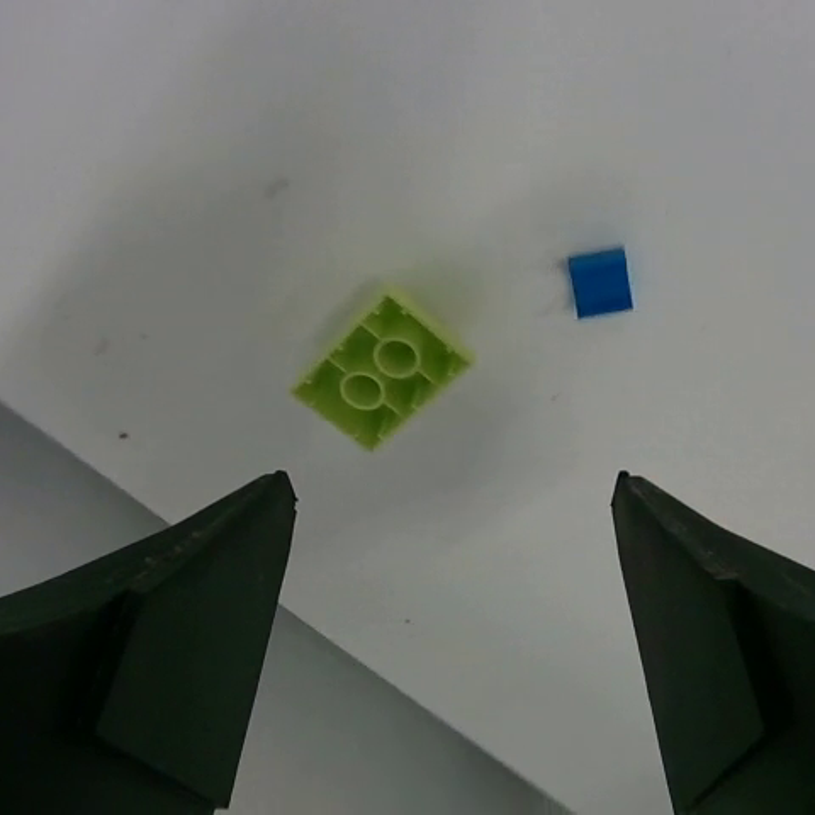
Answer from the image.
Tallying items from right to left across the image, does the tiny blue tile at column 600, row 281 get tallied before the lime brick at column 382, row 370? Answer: yes
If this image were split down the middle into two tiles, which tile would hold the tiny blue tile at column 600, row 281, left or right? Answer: right
